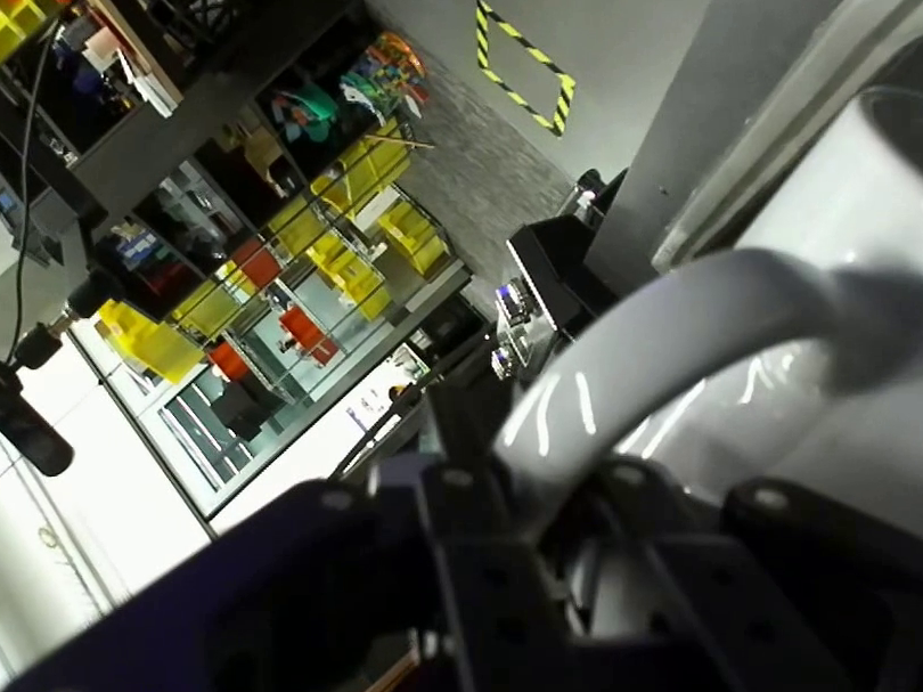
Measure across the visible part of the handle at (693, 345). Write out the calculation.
Real size ~ 5.3 cm
Opposite edges: (503, 463), (817, 269)
Size in the image = sqrt((817 - 503)**2 + (463 - 269)**2) = 369 px
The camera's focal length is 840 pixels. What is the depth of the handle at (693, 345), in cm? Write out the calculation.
Distance = focal length * real size / size in the image = 840 * 5.3 / 369 = 12.1 cm
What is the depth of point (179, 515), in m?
6.084
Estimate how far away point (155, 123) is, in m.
3.777
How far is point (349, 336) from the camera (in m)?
6.170
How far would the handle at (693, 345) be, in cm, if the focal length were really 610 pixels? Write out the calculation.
Distance = focal length * real size / size in the image = 610 * 5.3 / 369 = 8.8 cm
